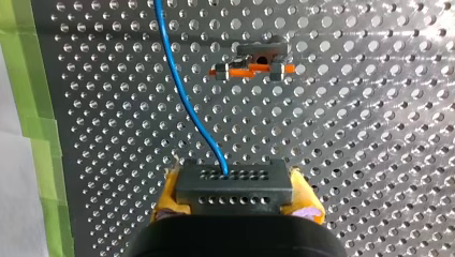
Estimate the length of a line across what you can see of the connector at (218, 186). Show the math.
Actual size ≈ 4.4 cm
Endpoints: (175, 186), (291, 187)
Size in pixels = √((291 - 175)² + (187 - 186)²) = 116 px
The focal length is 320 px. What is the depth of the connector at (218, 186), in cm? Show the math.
Distance = focal length × actual size / size in pixels = 320 × 4.4 / 116 = 12.1 cm
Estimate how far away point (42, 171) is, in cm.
40.5
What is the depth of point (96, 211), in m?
0.408
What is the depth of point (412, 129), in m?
0.293
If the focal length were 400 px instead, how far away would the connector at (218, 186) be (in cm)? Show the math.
Distance = focal length × actual size / size in pixels = 400 × 4.4 / 116 = 15.2 cm
